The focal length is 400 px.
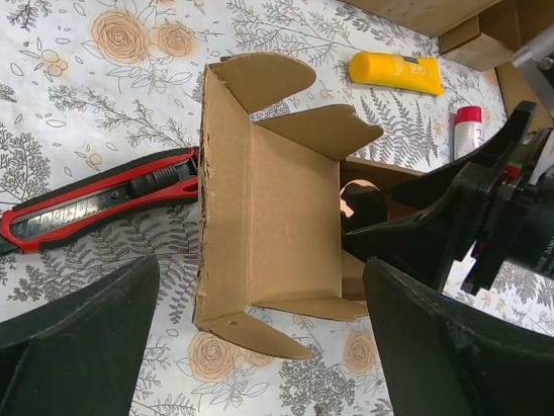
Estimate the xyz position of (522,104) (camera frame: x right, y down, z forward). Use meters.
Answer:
(0.160, -0.067, 0.263)

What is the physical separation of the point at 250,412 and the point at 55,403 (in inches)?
9.83

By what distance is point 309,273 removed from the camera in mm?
251

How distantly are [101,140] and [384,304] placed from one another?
8.66 inches

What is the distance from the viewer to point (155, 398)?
259 mm

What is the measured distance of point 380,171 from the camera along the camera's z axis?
12.83 inches

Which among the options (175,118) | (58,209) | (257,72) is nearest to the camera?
(257,72)

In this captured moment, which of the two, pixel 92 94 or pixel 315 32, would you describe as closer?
pixel 92 94

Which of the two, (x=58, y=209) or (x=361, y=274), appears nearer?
(x=58, y=209)

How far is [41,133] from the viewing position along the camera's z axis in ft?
0.81

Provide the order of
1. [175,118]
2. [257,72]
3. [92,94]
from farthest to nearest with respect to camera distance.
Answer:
[175,118] → [92,94] → [257,72]

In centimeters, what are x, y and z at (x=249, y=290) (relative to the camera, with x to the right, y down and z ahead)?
(-1.4, 4.2, 20.2)

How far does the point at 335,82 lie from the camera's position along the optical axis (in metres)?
0.39

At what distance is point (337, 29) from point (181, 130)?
0.684 ft

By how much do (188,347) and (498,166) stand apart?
224 mm

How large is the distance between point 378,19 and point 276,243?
333mm

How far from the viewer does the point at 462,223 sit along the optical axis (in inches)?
8.16

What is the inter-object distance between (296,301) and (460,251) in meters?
0.09

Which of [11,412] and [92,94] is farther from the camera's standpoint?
[92,94]

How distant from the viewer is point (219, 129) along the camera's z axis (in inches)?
7.19

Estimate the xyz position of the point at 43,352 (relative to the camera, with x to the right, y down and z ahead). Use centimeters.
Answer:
(-4.4, 2.7, 7.1)

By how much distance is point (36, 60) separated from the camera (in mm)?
250

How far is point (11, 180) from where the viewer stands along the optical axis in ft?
0.76
